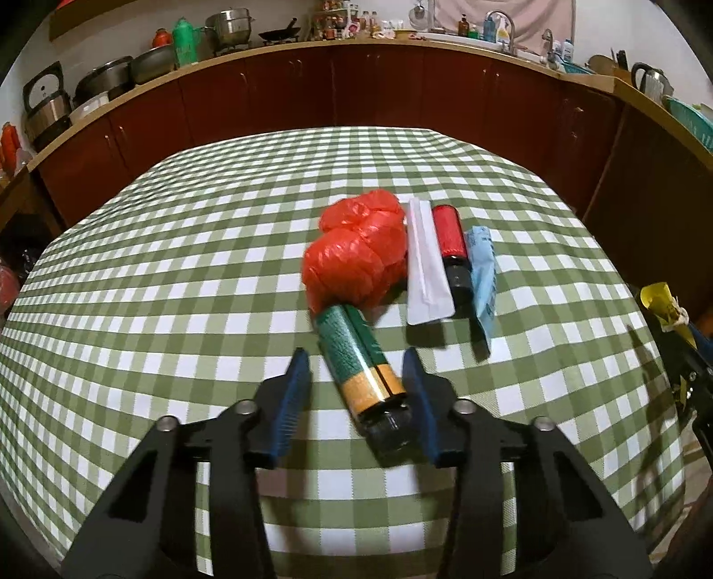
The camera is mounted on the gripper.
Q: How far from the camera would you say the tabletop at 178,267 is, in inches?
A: It's roughly 7.1 inches from the lens.
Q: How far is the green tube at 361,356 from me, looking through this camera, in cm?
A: The green tube at 361,356 sits about 11.0 centimeters away.
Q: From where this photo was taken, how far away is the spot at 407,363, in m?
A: Looks like 0.111 meters.
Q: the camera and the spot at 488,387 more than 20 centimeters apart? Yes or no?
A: no
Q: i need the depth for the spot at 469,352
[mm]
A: It's about 132 millimeters away.
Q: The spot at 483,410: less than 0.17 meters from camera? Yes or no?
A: yes
